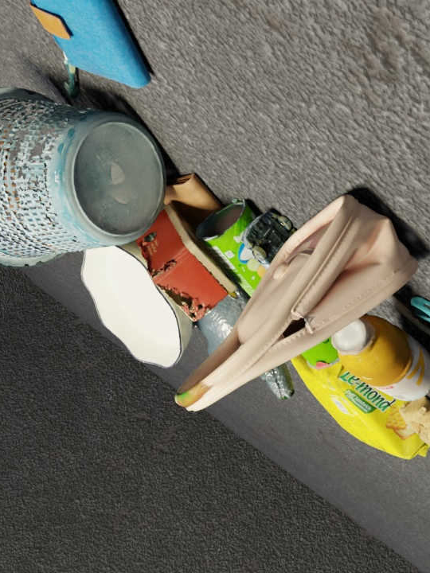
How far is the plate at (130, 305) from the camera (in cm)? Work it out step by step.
Edge pixels: (91, 249), (174, 365)
True size across the line of sight ≈ 20.1 cm
Size in pixels = sqrt((174 - 91)^2 + (365 - 249)^2) = 143 px
Focal length ≈ 730 px
Distance = focal length * true size / size in pixels = 730 * 20.1 / 143 = 102.6 cm
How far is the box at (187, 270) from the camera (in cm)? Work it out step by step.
Edge pixels: (164, 207), (235, 296)
True size across the line of sight ≈ 13.9 cm
Size in pixels = sqrt((235 - 164)^2 + (296 - 207)^2) = 114 px
Distance = focal length * true size / size in pixels = 730 * 13.9 / 114 = 89.0 cm
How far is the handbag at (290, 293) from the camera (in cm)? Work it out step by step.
Edge pixels: (175, 396), (393, 226)
True size across the line of sight ≈ 25.4 cm
Size in pixels = sqrt((393 - 175)^2 + (396 - 226)^2) = 276 px
Distance = focal length * true size / size in pixels = 730 * 25.4 / 276 = 67.2 cm
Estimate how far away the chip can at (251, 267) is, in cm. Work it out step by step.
Edge pixels: (209, 215), (335, 362)
True size across the line of sight ≈ 23.5 cm
Size in pixels = sqrt((335 - 209)^2 + (362 - 215)^2) = 194 px
Distance = focal length * true size / size in pixels = 730 * 23.5 / 194 = 88.4 cm
